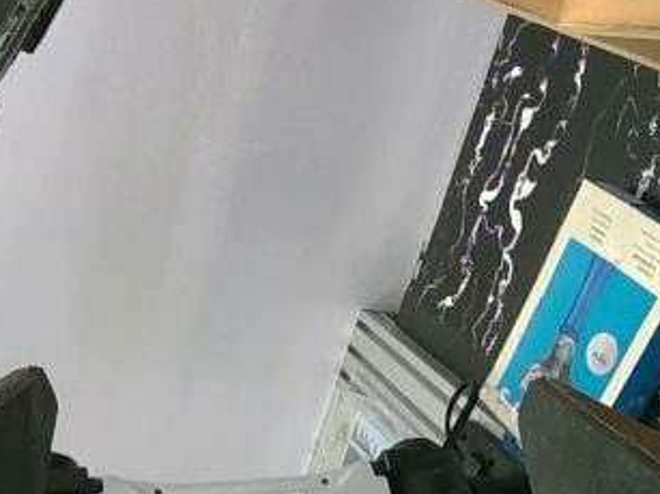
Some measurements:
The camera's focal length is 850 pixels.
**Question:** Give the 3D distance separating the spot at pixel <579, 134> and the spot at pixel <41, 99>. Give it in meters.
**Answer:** Approximately 0.433 meters.

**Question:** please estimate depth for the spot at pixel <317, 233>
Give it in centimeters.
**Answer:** Approximately 84.1 centimeters.

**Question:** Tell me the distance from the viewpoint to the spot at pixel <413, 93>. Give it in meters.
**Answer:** Approximately 0.828 meters.

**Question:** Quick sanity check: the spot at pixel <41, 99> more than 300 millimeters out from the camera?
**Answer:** Yes.

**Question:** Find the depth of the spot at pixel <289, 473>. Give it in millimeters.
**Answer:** Approximately 946 millimeters.

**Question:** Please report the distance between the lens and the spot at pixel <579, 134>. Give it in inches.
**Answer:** Approximately 26.4 inches.

